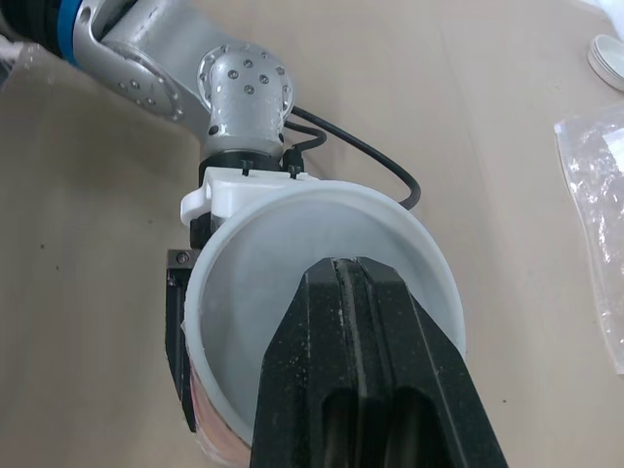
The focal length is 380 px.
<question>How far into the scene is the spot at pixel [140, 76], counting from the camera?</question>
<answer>about 19.7 cm</answer>
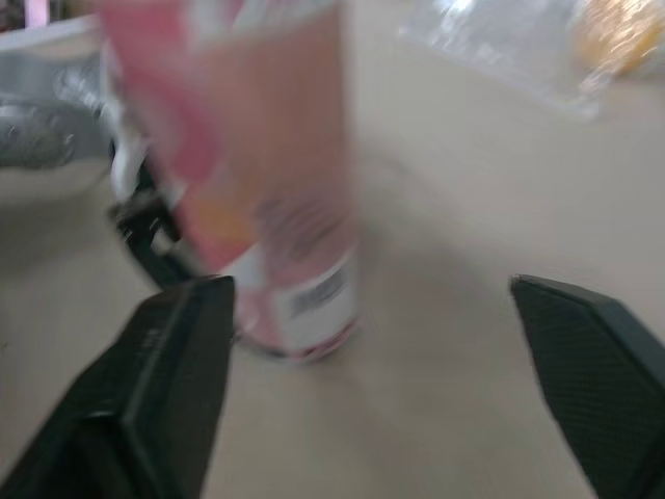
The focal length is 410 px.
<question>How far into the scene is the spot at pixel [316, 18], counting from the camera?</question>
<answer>about 9.2 cm</answer>
